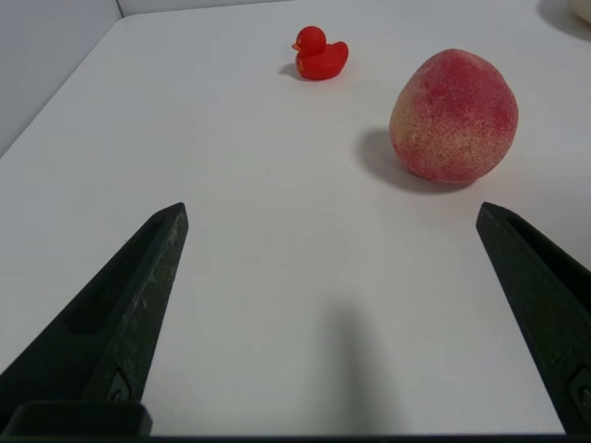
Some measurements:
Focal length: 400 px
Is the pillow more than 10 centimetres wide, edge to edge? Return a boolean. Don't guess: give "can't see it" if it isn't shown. can't see it
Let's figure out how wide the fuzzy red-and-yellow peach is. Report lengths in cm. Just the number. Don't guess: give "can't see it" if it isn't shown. 7.2
